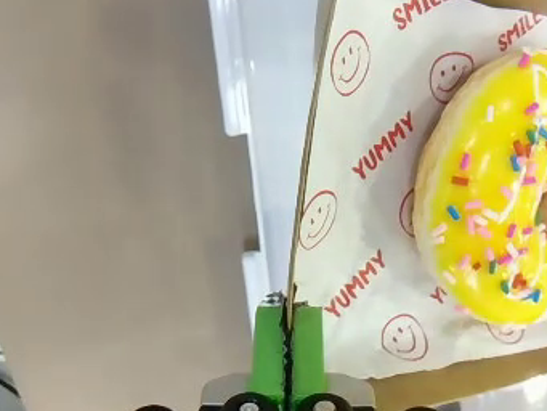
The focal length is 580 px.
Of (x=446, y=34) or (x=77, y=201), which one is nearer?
(x=446, y=34)

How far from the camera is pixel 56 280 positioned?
1.616 feet

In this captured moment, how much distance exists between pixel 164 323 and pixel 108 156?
6.42 inches

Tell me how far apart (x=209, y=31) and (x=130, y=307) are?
0.827 ft

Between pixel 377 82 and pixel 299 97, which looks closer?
pixel 377 82

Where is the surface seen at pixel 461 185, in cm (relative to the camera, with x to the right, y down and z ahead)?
(5.3, -0.6, 15.7)

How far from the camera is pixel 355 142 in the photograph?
16.5 cm

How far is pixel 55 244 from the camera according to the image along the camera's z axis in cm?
47.8

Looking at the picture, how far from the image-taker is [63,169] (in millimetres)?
451

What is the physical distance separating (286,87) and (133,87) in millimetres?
115

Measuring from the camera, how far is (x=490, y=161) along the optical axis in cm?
15.4

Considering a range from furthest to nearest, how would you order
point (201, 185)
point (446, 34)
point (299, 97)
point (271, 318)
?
point (201, 185)
point (299, 97)
point (446, 34)
point (271, 318)

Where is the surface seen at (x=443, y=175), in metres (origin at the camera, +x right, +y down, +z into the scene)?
(0.048, -0.008, 0.159)

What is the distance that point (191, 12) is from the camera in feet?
1.322

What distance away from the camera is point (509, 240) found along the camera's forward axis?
0.160 meters

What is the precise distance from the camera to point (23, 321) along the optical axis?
512 mm

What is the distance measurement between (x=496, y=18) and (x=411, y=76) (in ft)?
0.128

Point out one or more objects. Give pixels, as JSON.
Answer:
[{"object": "cardboard boat", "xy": [475, 379]}]
